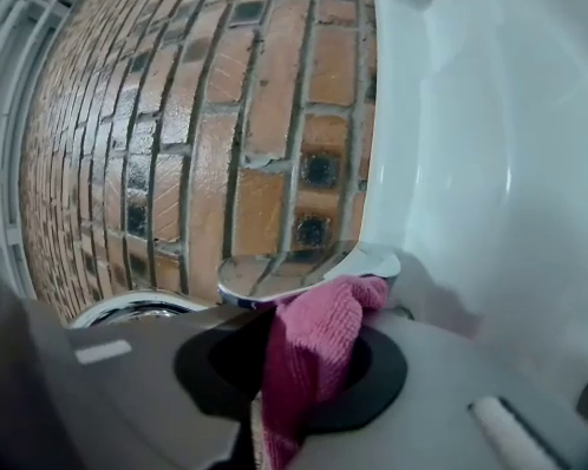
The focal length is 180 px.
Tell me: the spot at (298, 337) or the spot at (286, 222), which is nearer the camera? The spot at (298, 337).
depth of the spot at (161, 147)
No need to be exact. 173 millimetres.
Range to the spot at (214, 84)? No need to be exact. 150 millimetres.
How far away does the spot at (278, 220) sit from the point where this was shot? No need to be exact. 178 millimetres.
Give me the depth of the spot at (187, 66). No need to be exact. 146 millimetres.
